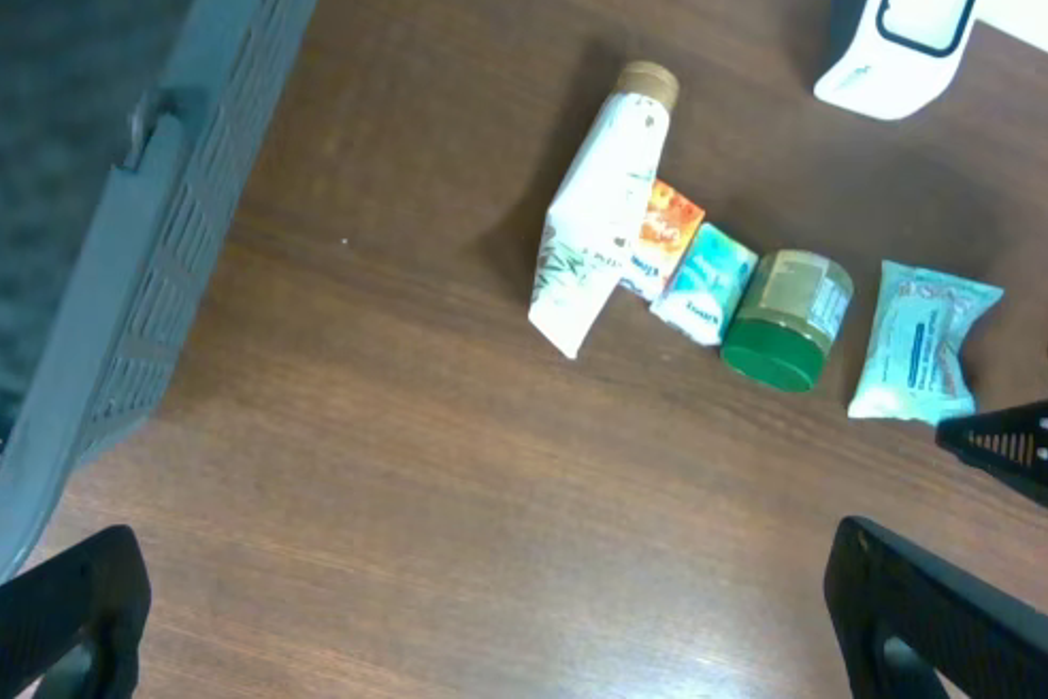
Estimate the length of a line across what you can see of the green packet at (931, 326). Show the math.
True span ~ 12.3 cm
Endpoints: (910, 419), (943, 274)
Span in the image = sqrt((943 - 910)**2 + (419 - 274)**2) = 149 px
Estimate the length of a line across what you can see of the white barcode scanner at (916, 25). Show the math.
True span ~ 10.1 cm
Endpoints: (833, 6), (968, 38)
Span in the image = sqrt((968 - 833)**2 + (38 - 6)**2) = 139 px
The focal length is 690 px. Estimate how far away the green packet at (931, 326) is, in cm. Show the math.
Distance = focal length * true span / span in the image = 690 * 12.3 / 149 = 57.0 cm
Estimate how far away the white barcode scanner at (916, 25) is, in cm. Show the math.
Distance = focal length * true span / span in the image = 690 * 10.1 / 139 = 50.1 cm
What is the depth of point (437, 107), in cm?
49.7
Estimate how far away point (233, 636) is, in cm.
42.6
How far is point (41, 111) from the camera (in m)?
0.415
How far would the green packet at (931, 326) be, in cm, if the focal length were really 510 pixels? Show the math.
Distance = focal length * true span / span in the image = 510 * 12.3 / 149 = 42.1 cm
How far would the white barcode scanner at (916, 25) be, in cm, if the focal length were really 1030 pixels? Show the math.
Distance = focal length * true span / span in the image = 1030 * 10.1 / 139 = 74.8 cm
